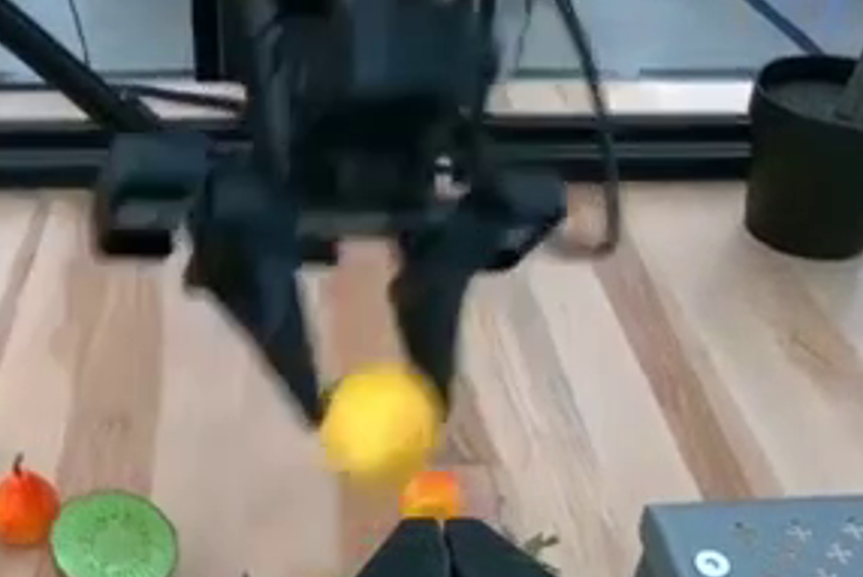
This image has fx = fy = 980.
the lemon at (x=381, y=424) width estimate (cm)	3.9
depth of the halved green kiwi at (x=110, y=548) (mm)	395
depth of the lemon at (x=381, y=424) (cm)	32.6
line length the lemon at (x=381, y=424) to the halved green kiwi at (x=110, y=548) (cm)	13.8
